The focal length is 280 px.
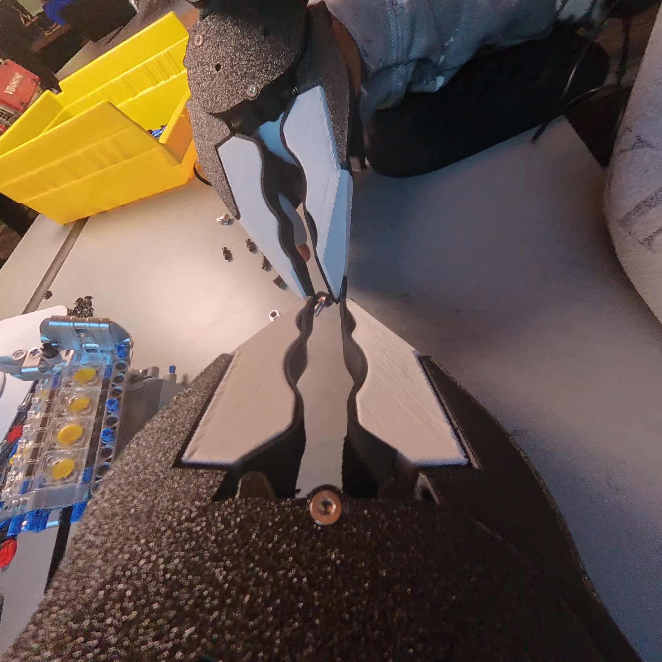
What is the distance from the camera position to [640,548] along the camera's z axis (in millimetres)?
105

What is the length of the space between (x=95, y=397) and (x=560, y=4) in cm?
42.6

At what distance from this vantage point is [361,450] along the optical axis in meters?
0.073

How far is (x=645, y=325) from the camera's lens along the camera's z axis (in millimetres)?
135

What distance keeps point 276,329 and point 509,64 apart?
0.297m

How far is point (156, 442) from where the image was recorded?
6.7 centimetres

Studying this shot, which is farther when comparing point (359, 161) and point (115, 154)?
point (115, 154)

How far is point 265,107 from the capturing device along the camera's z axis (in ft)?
0.491

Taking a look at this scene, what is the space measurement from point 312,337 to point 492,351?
0.365ft

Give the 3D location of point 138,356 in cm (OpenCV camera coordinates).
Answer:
(-17.4, 2.3, 25.0)

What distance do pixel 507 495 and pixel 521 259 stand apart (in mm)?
160

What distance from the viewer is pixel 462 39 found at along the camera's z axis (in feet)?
0.692

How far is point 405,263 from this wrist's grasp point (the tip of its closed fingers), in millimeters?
78

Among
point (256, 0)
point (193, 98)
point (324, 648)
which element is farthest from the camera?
point (193, 98)

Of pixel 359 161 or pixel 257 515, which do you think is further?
pixel 359 161

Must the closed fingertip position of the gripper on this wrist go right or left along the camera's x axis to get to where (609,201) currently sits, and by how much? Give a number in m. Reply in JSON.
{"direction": "right", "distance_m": 0.148}

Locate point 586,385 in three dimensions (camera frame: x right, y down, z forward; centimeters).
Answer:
(12.2, 2.6, 13.3)

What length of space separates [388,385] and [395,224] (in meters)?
0.171

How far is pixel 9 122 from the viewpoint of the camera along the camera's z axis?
427mm

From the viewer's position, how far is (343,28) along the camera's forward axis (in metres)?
0.172

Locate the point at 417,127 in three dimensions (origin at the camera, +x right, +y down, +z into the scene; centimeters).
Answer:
(7.2, -17.0, 23.1)

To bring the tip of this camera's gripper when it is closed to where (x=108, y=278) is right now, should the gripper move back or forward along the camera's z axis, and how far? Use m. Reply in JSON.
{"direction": "forward", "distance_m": 0.176}

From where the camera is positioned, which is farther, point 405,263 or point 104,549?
point 405,263

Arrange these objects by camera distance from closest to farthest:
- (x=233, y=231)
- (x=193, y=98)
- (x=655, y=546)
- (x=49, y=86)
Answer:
(x=655, y=546) → (x=193, y=98) → (x=233, y=231) → (x=49, y=86)

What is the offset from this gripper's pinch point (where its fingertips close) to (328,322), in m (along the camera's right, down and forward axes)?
(-0.002, 0.009, 0.046)

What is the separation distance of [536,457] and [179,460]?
14.7cm

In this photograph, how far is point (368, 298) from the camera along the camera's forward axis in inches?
7.74
